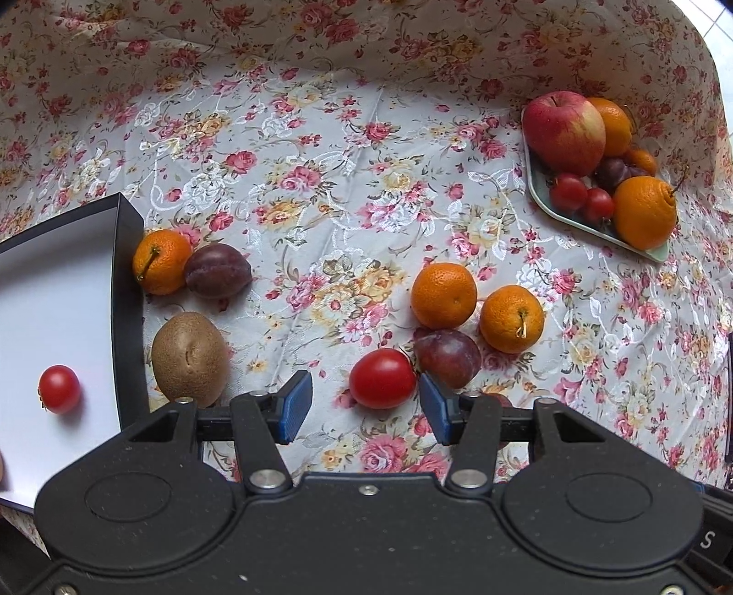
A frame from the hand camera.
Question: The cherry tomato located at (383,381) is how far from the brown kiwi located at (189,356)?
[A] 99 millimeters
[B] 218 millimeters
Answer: A

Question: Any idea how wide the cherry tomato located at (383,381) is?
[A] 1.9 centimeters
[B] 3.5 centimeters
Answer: B

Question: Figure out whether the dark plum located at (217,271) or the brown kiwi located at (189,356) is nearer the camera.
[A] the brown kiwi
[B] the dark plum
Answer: A

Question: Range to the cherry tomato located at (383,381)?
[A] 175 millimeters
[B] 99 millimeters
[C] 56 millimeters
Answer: A

